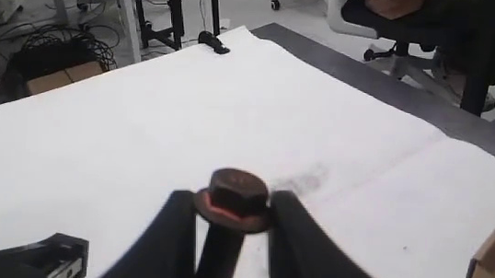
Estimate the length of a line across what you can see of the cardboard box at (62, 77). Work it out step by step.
Real size ≈ 28.7 cm
Opposite edges: (29, 88), (99, 66)
Size in the image = √((99 - 29)² + (88 - 66)²) = 73 px
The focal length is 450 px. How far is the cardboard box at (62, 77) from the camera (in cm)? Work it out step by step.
Distance = focal length · real size / size in the image = 450 · 28.7 / 73 = 176.9 cm
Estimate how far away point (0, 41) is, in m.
2.554
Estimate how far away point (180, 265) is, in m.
0.090
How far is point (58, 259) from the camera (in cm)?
21.8
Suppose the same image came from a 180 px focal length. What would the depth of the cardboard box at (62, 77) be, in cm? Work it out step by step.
Distance = focal length · real size / size in the image = 180 · 28.7 / 73 = 70.8 cm
